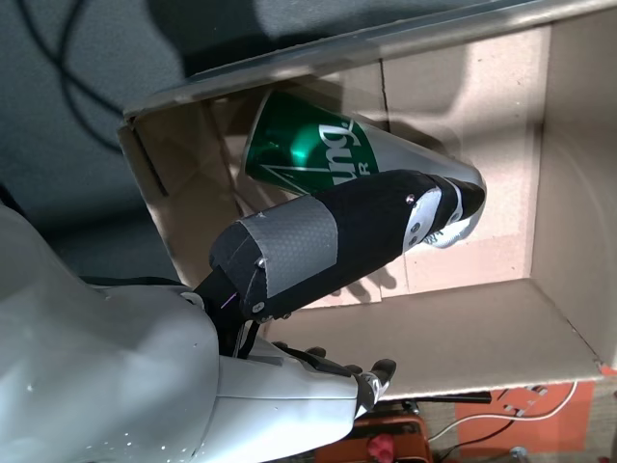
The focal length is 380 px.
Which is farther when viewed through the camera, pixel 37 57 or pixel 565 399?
pixel 565 399

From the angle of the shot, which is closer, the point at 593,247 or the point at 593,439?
the point at 593,247

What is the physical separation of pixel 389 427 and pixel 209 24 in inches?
55.66

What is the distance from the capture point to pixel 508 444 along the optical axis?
5.067 feet

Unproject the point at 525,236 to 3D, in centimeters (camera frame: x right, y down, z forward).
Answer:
(16.4, 0.2, 28.8)

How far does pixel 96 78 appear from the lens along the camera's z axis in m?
0.24

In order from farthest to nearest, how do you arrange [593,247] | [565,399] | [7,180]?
1. [565,399]
2. [7,180]
3. [593,247]

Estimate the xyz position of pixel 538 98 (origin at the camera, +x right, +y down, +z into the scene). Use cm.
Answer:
(14.3, -8.5, 23.7)

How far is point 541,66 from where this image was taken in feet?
0.74

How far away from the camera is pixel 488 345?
25.9 centimetres

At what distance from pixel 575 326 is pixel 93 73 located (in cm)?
36.2

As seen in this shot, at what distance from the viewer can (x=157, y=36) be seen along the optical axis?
0.23m

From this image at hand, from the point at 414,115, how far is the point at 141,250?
239 millimetres

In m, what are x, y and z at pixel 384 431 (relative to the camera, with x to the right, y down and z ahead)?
(0.253, 0.690, 1.316)

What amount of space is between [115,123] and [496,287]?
314 mm

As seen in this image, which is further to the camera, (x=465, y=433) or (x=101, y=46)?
(x=465, y=433)

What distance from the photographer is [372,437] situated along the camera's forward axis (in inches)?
49.01

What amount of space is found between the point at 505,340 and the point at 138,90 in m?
0.30

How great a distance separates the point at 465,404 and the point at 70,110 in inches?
61.17

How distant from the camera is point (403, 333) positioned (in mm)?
285

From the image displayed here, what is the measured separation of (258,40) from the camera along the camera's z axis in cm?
23.2

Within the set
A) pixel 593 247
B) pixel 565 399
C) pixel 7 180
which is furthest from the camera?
pixel 565 399

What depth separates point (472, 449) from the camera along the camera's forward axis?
5.191 feet
